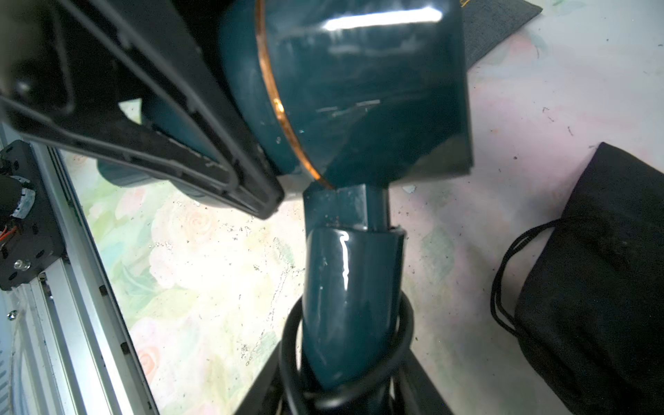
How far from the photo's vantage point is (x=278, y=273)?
0.234 meters

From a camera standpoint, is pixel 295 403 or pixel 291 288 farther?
pixel 291 288

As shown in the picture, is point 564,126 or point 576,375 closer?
point 576,375

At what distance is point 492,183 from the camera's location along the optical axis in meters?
0.229

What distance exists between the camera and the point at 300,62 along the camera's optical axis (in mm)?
53

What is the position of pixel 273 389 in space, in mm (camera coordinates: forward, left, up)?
(71, 19, -50)

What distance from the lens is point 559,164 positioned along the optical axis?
0.226 metres

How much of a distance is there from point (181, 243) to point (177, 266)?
0.076 ft

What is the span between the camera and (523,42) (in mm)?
271

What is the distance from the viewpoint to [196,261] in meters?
0.251

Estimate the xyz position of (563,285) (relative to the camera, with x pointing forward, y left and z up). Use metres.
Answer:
(0.142, -0.139, -0.040)

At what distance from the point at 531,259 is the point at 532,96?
0.546 ft

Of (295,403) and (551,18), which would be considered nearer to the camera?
(295,403)

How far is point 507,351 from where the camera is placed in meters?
0.188

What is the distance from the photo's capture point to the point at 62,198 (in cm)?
30.4

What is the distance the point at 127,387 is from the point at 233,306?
0.413 ft

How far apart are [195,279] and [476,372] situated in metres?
0.273
